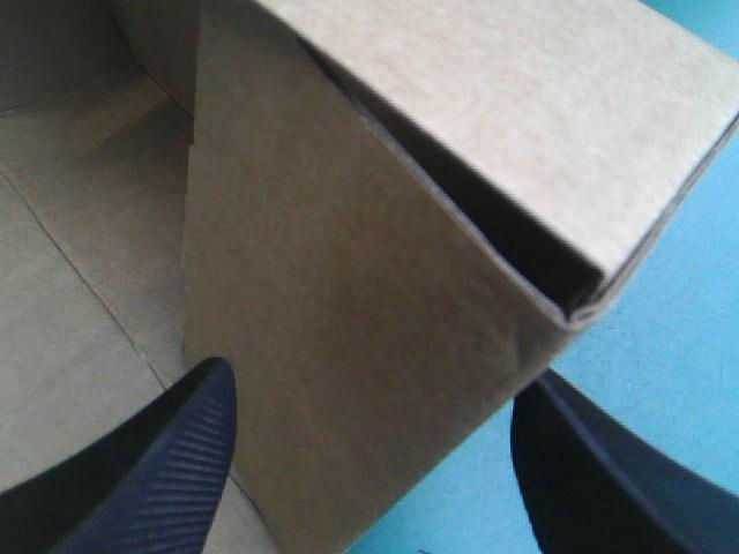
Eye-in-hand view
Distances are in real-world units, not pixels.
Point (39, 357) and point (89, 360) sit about 2.1 centimeters from each other.
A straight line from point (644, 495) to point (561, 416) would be 2.3 centimeters long.
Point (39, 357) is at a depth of 25.7 centimeters.
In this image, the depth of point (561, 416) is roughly 9.6 centimeters.
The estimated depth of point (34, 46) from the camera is 30.6 centimeters.
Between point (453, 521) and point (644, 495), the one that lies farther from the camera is point (453, 521).
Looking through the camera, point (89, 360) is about 25.8 centimeters away.
